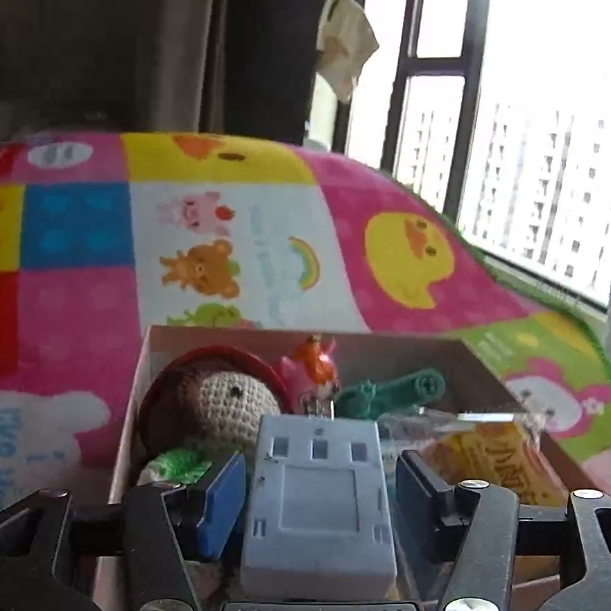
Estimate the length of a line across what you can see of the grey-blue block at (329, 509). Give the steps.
Real size ≈ 3.6 cm
Endpoints: (247, 504), (391, 514)
Size in the image = √((391 - 247)² + (514 - 504)²) = 144 px
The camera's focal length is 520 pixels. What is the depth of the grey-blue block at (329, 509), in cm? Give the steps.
Depth = focal length × real size / size in the image = 520 × 3.6 / 144 = 13.0 cm
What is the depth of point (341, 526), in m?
0.118
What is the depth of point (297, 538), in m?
0.115
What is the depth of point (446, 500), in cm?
10.1
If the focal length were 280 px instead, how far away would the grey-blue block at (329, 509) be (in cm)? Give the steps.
Depth = focal length × real size / size in the image = 280 × 3.6 / 144 = 7.0 cm
